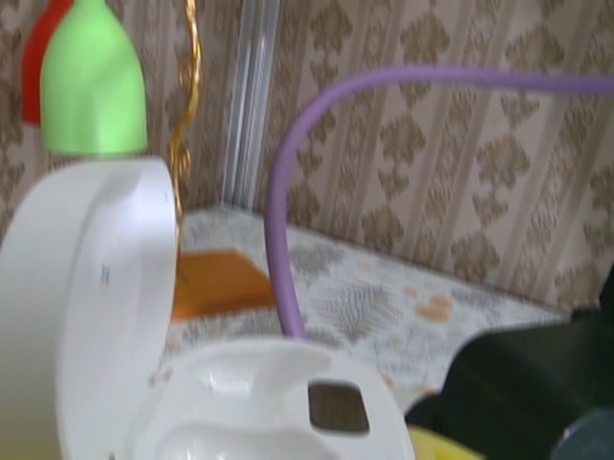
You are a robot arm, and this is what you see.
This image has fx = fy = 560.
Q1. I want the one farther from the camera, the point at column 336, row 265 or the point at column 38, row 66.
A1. The point at column 336, row 265

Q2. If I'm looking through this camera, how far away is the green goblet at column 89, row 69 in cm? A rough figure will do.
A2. 39 cm

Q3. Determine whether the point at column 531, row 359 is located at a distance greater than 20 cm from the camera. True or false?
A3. False

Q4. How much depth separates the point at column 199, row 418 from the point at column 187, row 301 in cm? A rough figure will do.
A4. 47 cm

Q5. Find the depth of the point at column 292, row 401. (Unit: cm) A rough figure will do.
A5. 8 cm

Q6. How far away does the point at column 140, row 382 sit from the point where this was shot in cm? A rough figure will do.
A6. 9 cm

